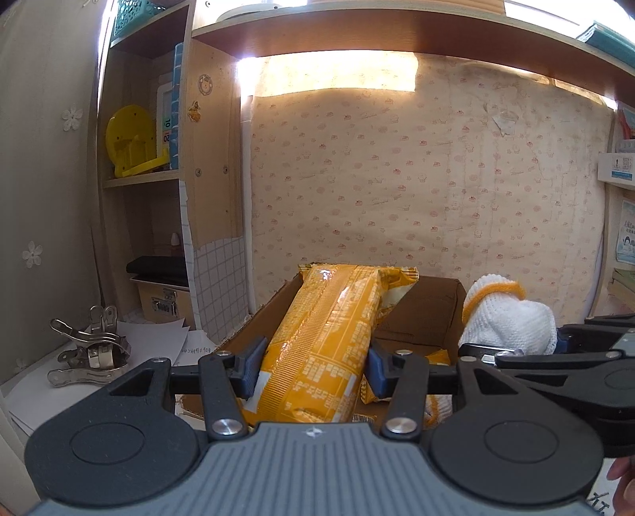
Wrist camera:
> How far into the scene is the point at 372,228, counting from the camera in metres?
0.404 meters
> Find a cardboard box. Give the pixel, then the depth in metres.
432,314, 0.409 meters
